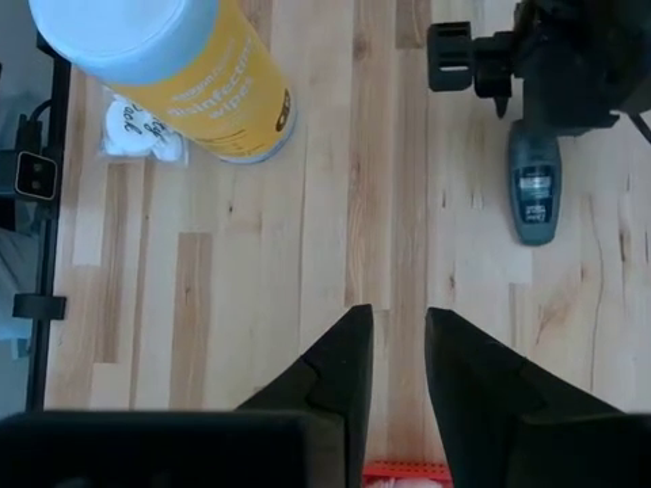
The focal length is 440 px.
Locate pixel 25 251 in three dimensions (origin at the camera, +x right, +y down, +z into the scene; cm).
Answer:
(-54.4, 1.4, 83.4)

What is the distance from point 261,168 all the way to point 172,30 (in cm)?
21.1

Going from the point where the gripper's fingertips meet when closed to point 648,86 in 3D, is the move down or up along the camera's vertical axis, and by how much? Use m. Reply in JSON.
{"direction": "up", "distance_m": 0.101}

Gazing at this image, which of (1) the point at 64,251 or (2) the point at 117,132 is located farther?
(1) the point at 64,251

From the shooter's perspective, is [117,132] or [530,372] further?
[117,132]

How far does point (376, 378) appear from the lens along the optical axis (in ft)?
1.366

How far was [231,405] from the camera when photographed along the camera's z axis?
17.45 inches

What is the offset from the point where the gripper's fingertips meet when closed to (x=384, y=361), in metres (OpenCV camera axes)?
(0.038, 0.093, 0.308)

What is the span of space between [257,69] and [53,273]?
33.0cm

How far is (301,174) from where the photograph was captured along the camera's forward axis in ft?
1.476

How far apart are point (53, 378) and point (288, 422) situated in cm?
54.6

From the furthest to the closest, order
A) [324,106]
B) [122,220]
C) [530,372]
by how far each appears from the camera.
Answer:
[122,220]
[324,106]
[530,372]

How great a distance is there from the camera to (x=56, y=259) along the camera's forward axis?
19.53 inches

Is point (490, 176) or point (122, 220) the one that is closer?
point (490, 176)

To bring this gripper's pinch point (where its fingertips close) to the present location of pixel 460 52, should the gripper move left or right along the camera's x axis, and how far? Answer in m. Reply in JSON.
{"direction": "right", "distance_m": 0.086}

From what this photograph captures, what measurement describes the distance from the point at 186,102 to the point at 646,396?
44.9cm

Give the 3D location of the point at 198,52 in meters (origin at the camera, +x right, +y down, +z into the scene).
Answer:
(-0.077, -0.118, 0.276)

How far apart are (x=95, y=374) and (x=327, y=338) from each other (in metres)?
0.473

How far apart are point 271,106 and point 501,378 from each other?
1.179ft

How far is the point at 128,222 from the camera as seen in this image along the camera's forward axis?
19.02 inches

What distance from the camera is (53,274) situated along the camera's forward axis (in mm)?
495

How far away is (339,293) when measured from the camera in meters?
0.431

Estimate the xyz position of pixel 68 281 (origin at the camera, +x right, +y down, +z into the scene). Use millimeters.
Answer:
(-275, 40, 491)

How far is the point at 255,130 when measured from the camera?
39.2 cm

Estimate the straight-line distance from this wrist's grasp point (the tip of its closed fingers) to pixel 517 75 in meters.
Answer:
0.280

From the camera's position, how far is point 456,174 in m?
0.419

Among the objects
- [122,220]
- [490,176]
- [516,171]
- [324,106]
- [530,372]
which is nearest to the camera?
[530,372]
